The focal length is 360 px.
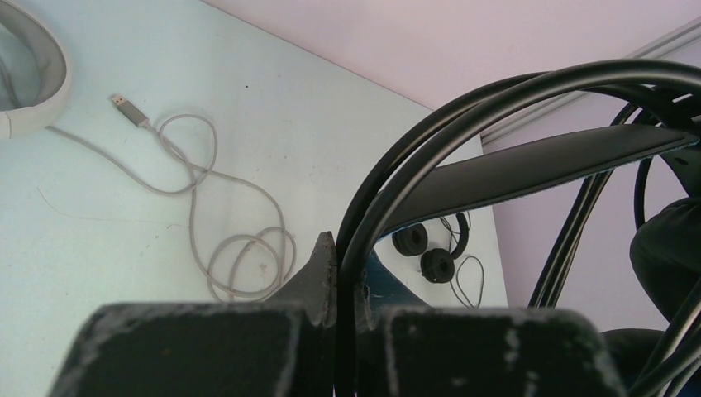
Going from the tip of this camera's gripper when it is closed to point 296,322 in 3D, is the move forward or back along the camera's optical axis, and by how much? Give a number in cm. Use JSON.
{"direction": "back", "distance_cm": 10.9}

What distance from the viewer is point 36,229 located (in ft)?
1.252

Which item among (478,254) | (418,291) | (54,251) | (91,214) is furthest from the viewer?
(478,254)

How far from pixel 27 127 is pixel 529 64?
837mm

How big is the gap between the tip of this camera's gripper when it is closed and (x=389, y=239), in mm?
536

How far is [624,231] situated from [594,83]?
0.782 metres

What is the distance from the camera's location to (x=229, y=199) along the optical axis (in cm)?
51.8

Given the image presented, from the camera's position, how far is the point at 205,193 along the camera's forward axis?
50.0 cm

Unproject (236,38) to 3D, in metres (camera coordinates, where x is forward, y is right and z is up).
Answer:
(0.613, -0.204, 0.279)

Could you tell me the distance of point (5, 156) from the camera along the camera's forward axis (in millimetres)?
385

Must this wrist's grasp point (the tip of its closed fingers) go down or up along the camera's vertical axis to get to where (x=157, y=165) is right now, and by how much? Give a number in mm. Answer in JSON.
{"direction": "up", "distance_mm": 64}

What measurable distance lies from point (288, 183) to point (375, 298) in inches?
20.35

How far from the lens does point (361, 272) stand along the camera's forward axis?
9.9 centimetres

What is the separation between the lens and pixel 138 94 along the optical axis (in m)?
0.488

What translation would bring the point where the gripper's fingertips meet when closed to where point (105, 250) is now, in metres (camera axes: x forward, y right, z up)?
(0.261, -0.287, -0.042)

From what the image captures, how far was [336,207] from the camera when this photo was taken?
62.6cm

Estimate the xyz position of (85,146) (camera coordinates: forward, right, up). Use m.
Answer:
(0.431, -0.328, 0.064)

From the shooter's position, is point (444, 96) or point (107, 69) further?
point (444, 96)

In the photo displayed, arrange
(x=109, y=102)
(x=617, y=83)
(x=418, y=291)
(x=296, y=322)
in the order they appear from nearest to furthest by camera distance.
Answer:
(x=296, y=322), (x=617, y=83), (x=109, y=102), (x=418, y=291)

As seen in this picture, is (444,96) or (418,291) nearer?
(418,291)

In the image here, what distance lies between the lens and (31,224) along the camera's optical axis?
0.380 meters

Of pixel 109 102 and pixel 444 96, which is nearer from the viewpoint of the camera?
pixel 109 102

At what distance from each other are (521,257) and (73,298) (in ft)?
2.838

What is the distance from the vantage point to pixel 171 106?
50.9 centimetres

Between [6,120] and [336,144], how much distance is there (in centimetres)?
45.0

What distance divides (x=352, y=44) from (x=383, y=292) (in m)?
0.689

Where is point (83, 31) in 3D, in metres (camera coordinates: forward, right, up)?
(0.471, -0.362, 0.224)
